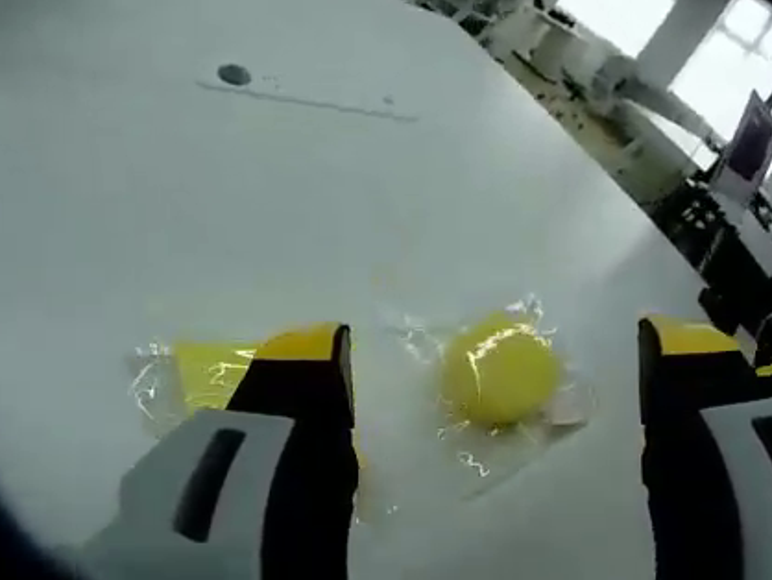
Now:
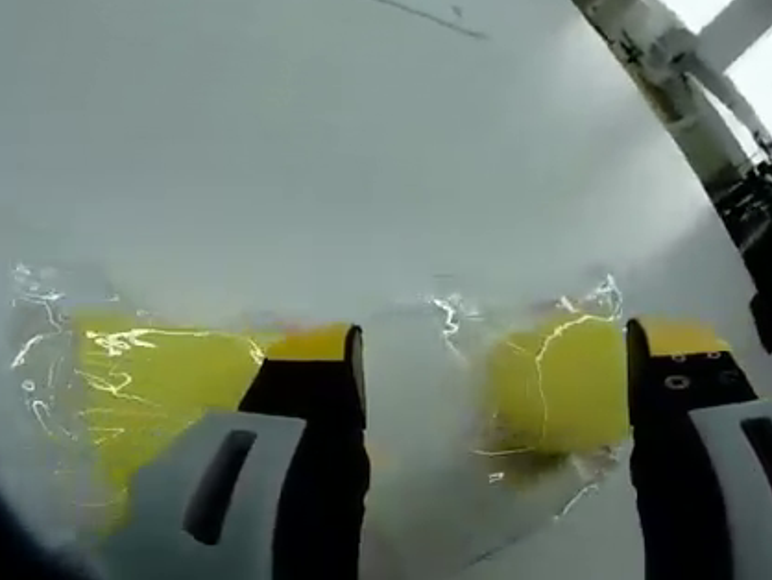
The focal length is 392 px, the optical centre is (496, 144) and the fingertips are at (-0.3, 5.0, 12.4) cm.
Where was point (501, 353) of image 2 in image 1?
[454, 355]
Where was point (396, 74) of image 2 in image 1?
[347, 166]
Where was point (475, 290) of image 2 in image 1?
[429, 313]
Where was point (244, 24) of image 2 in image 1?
[226, 144]
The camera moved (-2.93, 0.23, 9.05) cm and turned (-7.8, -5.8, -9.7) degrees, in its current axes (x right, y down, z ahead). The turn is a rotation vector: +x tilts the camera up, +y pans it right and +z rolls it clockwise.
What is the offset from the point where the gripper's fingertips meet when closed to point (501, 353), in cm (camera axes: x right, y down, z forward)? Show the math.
Same point in image 1: (454, 355)
Lens distortion: too large to triangulate
Estimated depth ≈ 18.7 cm
Right of the camera ≈ 0.3 cm
Down from the camera ≈ 11.1 cm
From the fingertips = (right, down, depth) - fingertips = (0.3, 11.1, 18.7) - (-0.3, 5.0, 12.4) = (0.6, 6.1, 6.3) cm
Would closing now pinch that exact spot? no
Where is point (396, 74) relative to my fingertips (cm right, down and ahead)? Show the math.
Same point in image 1: (347, 166)
Lens distortion: too large to triangulate
Estimated depth ≈ 28.2 cm
Right of the camera ≈ -7.5 cm
Down from the camera ≈ -5.2 cm
From the fingertips = (right, down, depth) - fingertips = (-7.5, -5.2, 28.2) - (-0.3, 5.0, 12.4) = (-7.2, -10.2, 15.8) cm
Would closing now pinch that exact spot? no
